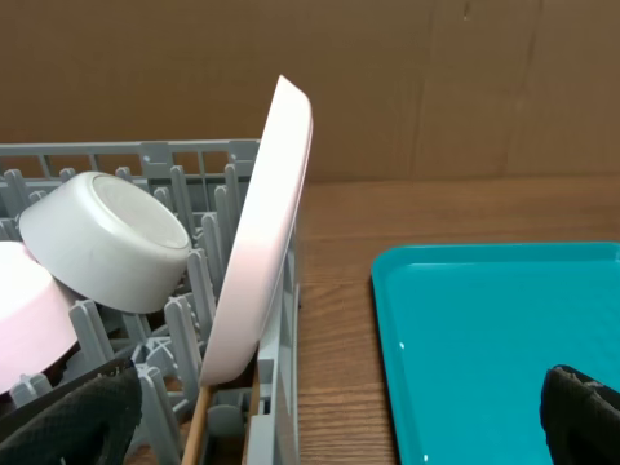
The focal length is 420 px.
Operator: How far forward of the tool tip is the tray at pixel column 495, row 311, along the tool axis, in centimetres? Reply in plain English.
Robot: In the pointing direction, the distance still to close between the jaws and the tray at pixel column 495, row 311 is 23.1 centimetres.
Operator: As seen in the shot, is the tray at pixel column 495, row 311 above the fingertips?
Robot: Yes.
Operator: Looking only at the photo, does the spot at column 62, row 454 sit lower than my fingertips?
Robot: Yes.
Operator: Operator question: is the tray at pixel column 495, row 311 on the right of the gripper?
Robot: Yes.
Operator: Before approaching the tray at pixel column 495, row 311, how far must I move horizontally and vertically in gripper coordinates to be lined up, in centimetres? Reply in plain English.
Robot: Aligning the claw with the tray at pixel column 495, row 311 in the gripper frame takes 13.4 centimetres right and 15.2 centimetres down.
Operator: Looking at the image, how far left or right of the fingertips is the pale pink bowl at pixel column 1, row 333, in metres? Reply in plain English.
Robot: Relative to the jaws, the side-to-side position of the pale pink bowl at pixel column 1, row 333 is 0.189 metres left.
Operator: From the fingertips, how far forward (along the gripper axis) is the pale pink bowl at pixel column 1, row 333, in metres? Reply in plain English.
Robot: Along the gripper's pointing direction, the pale pink bowl at pixel column 1, row 333 lies ahead of the fingertips by 0.111 metres.
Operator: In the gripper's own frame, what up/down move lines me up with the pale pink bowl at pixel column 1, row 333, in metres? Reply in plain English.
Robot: The up/down move of the end effector in its own frame that lines it up with the pale pink bowl at pixel column 1, row 333 is 0.079 metres down.
